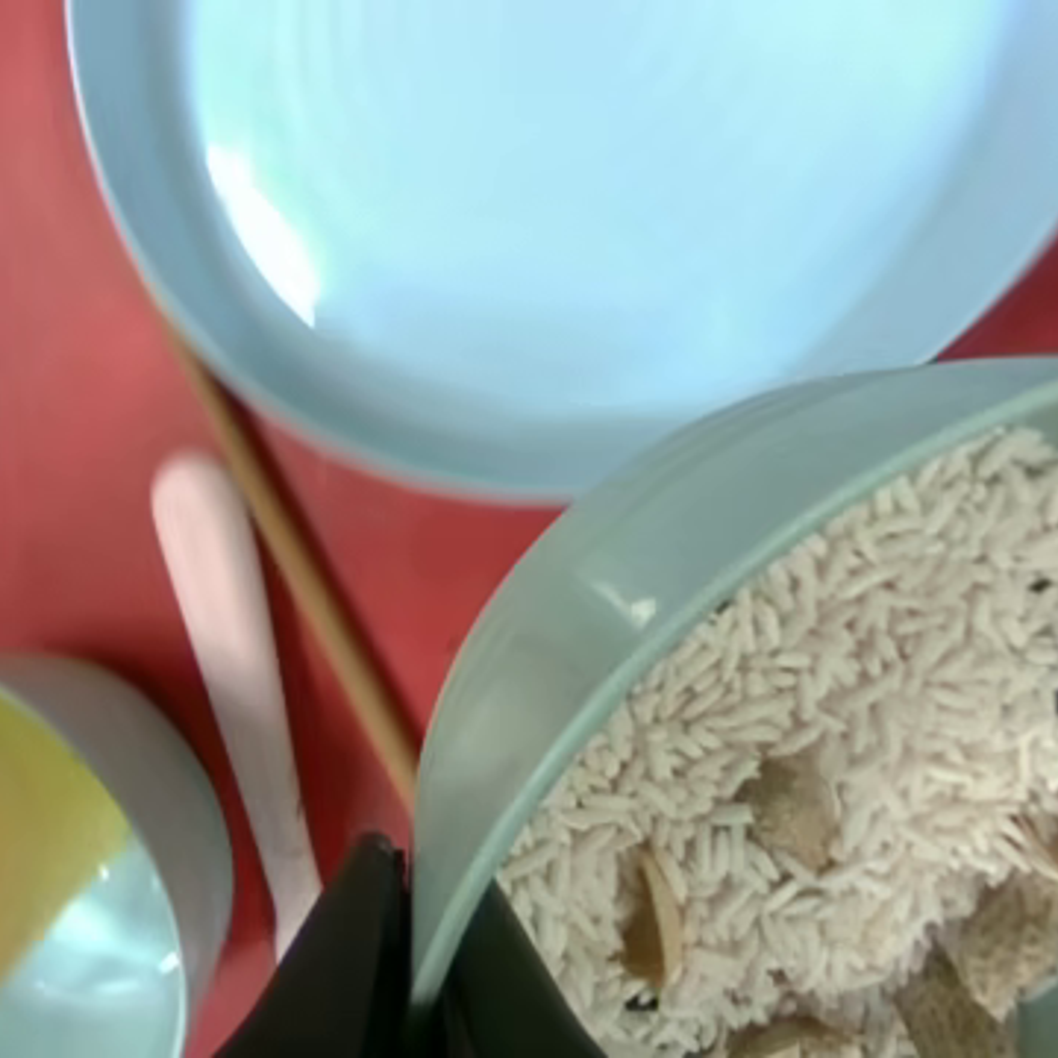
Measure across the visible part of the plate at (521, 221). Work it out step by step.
Physical span ≈ 16.1 cm
Edges: (130, 249), (1038, 249)
Apparent span = 1038 - 130 = 908 px
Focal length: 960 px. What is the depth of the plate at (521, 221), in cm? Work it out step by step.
Distance = focal length · physical span / apparent span = 960 · 16.1 / 908 = 17.0 cm
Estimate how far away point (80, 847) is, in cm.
18.0
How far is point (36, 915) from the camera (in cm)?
16.9
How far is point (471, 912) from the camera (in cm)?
7.1
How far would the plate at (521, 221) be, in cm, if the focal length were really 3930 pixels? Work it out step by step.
Distance = focal length · physical span / apparent span = 3930 · 16.1 / 908 = 69.7 cm
